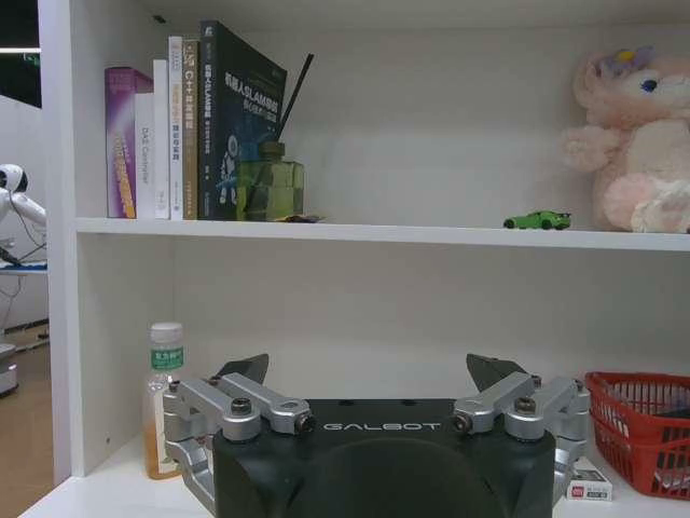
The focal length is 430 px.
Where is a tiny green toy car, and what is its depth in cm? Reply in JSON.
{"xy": [537, 220], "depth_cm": 52.9}
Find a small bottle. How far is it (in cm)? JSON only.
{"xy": [164, 359], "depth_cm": 56.1}
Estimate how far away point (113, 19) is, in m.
0.584
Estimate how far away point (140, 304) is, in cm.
67.6
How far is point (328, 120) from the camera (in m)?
0.720
